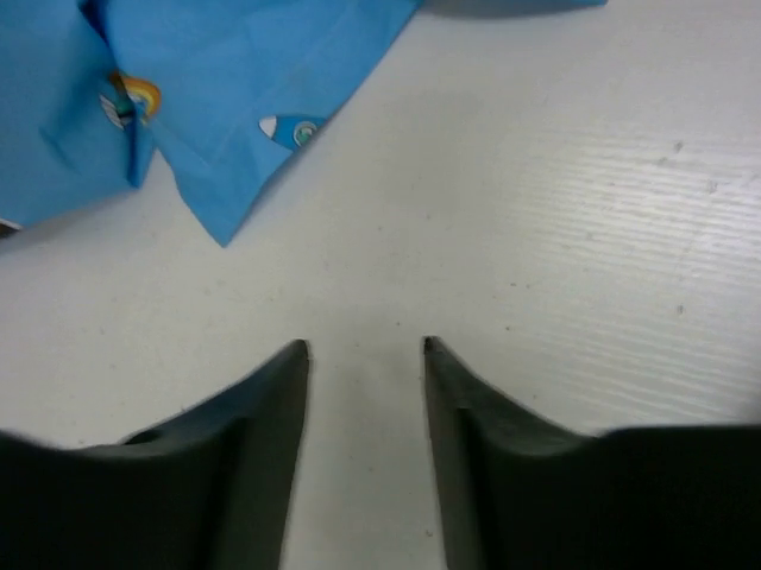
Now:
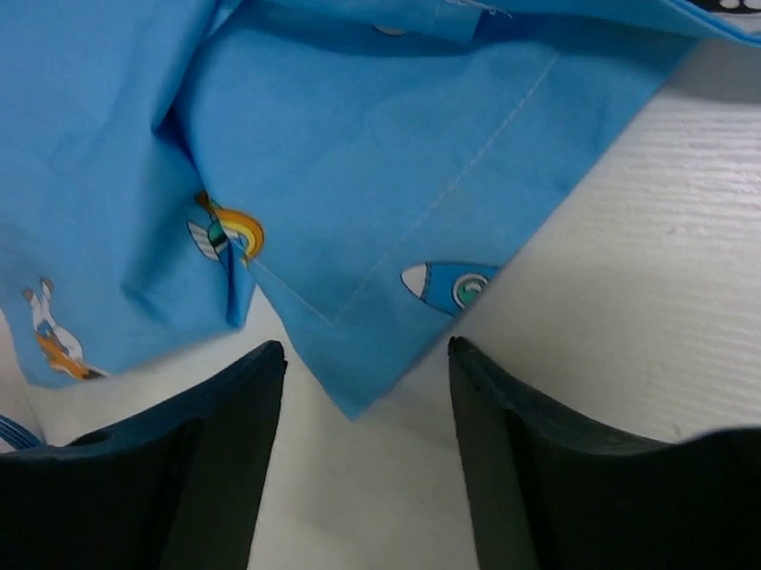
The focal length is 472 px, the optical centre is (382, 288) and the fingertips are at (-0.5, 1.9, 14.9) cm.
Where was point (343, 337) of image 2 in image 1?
[217, 176]
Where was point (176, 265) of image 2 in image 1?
[87, 125]
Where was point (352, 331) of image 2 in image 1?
[221, 169]
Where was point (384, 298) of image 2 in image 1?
[246, 140]
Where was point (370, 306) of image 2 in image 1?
[236, 147]
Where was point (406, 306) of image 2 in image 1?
[261, 145]
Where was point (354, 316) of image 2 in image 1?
[224, 156]
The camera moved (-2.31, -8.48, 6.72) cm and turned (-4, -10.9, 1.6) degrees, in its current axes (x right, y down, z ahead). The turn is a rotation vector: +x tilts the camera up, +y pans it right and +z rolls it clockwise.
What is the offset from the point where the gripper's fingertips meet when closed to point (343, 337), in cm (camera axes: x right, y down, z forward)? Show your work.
In image 1: (217, 176)
Lens distortion: small
With the camera's turn undone = (217, 176) rotated by (4, 10.9, -1.6) degrees = (307, 150)
Parallax in y = 150 - 337 = -187 px
Pixels from centre = 150 - 288 = -138 px
Depth = (focal length × move down - pixels from centre × move ahead) / parallax = (472 × (-8.48) - (-138) × 6.72) / (-187) = (-4002.56 - (-927.36)) / (-187) = -3075.2 / (-187) = 16.4 cm
Right of the camera = (x - centre x) × depth / focal length = (343 - 382) × 16.4 / 472 = -1.4 cm
Down from the camera = (y - centre y) × depth / focal length = (337 - 288) × 16.4 / 472 = 1.7 cm
Offset = (right, down, depth) - fingertips = (-1.4, 1.7, 16.4) - (-0.5, 1.9, 14.9) = (-0.9, -0.2, 1.5) cm
If I closed now, would that point be between the fingertips? maybe
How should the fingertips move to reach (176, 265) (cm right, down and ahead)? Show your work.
In image 1: (87, 125)
Lens distortion: small
With the camera's turn undone = (87, 125) rotated by (4, 10.9, -1.6) degrees = (190, 111)
Parallax in y = 111 - 265 = -154 px
Pixels from centre = 111 - 288 = -177 px
Depth = (focal length × move down - pixels from centre × move ahead) / parallax = (472 × (-8.48) - (-177) × 6.72) / (-154) = (-4002.56 - (-1189.44)) / (-154) = -2813.12 / (-154) = 18.3 cm
Right of the camera = (x - centre x) × depth / focal length = (176 - 382) × 18.3 / 472 = -8.0 cm
Down from the camera = (y - centre y) × depth / focal length = (265 - 288) × 18.3 / 472 = -0.9 cm
Offset = (right, down, depth) - fingertips = (-8.0, -0.9, 18.3) - (-0.5, 1.9, 14.9) = (-7.5, -2.8, 3.4) cm
If I closed now, would that point be between the fingertips? no
